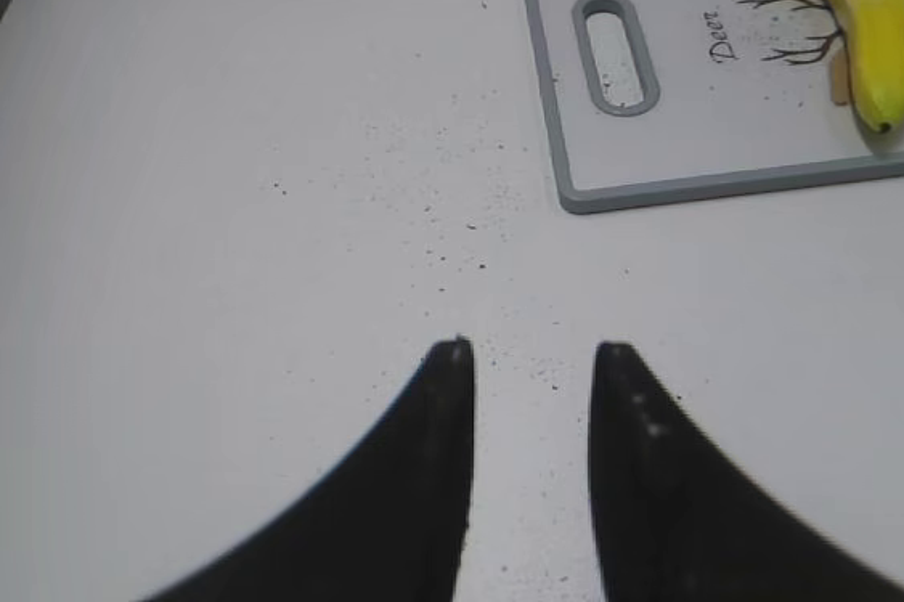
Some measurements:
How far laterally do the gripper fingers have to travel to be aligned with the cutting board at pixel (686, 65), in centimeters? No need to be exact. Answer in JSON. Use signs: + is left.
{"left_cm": -9}
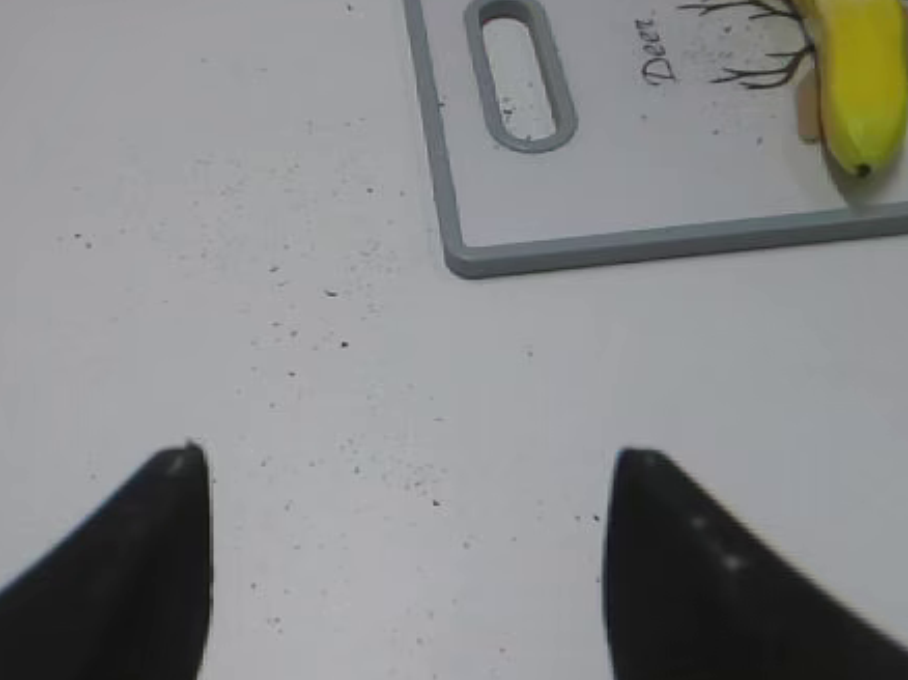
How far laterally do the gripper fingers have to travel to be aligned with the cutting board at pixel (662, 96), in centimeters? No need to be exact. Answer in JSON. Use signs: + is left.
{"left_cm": -12}
